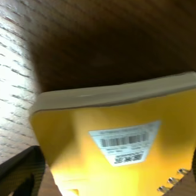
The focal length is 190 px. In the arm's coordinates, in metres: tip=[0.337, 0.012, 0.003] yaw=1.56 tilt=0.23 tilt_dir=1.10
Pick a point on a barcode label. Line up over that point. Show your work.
Barcode label: pixel (124, 131)
Going straight down, the gripper lands at: (116, 159)
Gap right in the image ~ 0.004 m
Gap up in the image ~ 0.021 m
Image right, in the arm's axes = (cos(yaw), sin(yaw)) = (cos(1.56), sin(1.56)) = (0.011, 1.000)
Image up, in the arm's axes = (-sin(yaw), cos(yaw)) = (-1.000, 0.011)
Move = gap right * image right + gap up * image up = 0.004 * (0.011, 1.000) + 0.021 * (-1.000, 0.011) = (-0.021, 0.004) m
New position = tip + move = (0.337, 0.012) + (-0.021, 0.004) = (0.316, 0.016) m
Distance to move = sqrt((-0.021)**2 + 0.004**2) = 0.021 m
Lined up already (within 0.02 m)? 0.021 >= 0.02, so no
